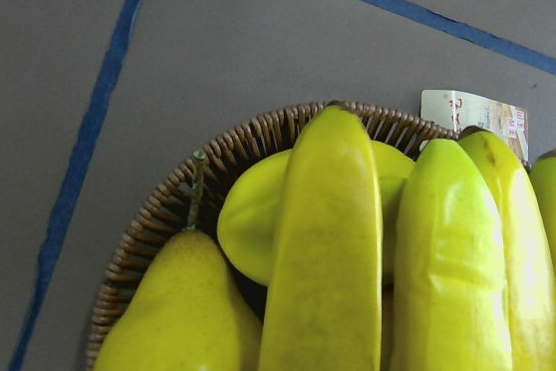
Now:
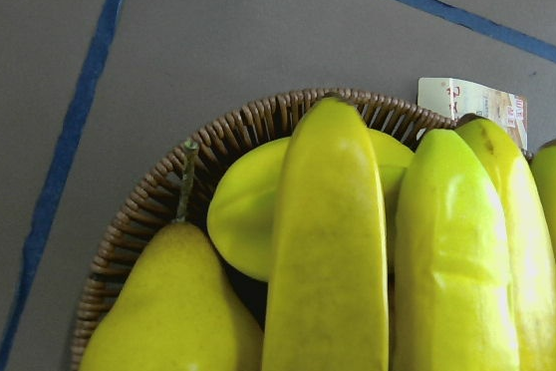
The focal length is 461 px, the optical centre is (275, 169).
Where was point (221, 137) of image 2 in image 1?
[231, 148]
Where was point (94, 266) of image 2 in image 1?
[108, 273]
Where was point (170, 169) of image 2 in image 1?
[182, 179]
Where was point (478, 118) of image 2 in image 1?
[480, 130]
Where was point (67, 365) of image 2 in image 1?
[81, 368]
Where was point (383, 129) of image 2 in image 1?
[386, 141]
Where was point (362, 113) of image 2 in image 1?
[366, 124]
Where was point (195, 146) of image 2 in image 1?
[204, 156]
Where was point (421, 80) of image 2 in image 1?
[424, 92]
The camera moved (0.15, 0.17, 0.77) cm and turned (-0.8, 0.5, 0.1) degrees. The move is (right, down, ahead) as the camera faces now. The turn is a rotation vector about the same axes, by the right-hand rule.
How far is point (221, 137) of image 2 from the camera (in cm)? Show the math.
Match in image 1: (231, 148)
Lens distortion: small
Without the rotation = (231, 148) rotated by (0.8, -0.5, -0.1) degrees = (227, 142)
Disparity in x = 227 - 221 = 6 px, too small to triangulate
Depth ≈ 20.2 cm
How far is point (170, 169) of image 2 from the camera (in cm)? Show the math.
Match in image 1: (182, 179)
Lens distortion: small
Without the rotation = (182, 179) rotated by (0.8, -0.5, -0.1) degrees = (178, 173)
Disparity in x = 178 - 170 = 8 px, too small to triangulate
Depth ≈ 19.6 cm
